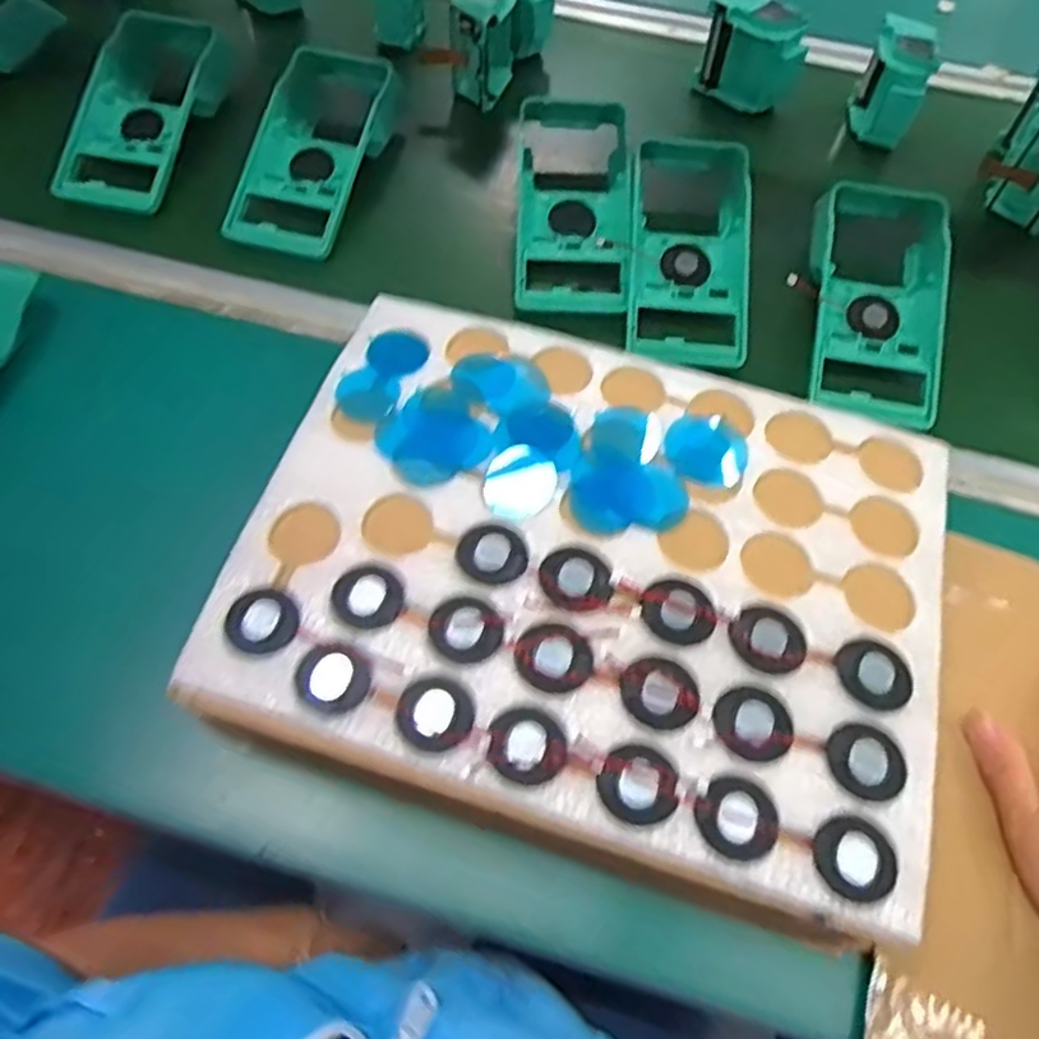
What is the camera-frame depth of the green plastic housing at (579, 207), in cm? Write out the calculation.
Edge pixels: (578, 101), (570, 314)
Physical size across the line of sight ~ 15.5 cm
Apparent size = sqrt((578 - 570)**2 + (314 - 101)**2) = 213 px
Focal length ~ 770 px
Distance from the camera = focal length * physical size / apparent size = 770 * 15.5 / 213 = 56.0 cm
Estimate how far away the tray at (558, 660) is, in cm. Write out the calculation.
Edge pixels: (206, 595), (930, 863)
Physical size across the line of sight ~ 37.1 cm
Apparent size = sqrt((930 - 206)**2 + (863 - 595)**2) = 772 px
Distance from the camera = focal length * physical size / apparent size = 770 * 37.1 / 772 = 37.0 cm
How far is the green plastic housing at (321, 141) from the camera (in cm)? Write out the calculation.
Edge pixels: (353, 54), (277, 252)
Physical size across the line of sight ~ 16.0 cm
Apparent size = sqrt((353 - 277)**2 + (252 - 54)**2) = 212 px
Distance from the camera = focal length * physical size / apparent size = 770 * 16.0 / 212 = 58.1 cm
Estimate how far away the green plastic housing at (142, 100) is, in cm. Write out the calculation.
Edge pixels: (182, 17), (110, 209)
Physical size across the line of sight ~ 15.8 cm
Apparent size = sqrt((182 - 110)**2 + (209 - 17)**2) = 205 px
Distance from the camera = focal length * physical size / apparent size = 770 * 15.8 / 205 = 59.3 cm
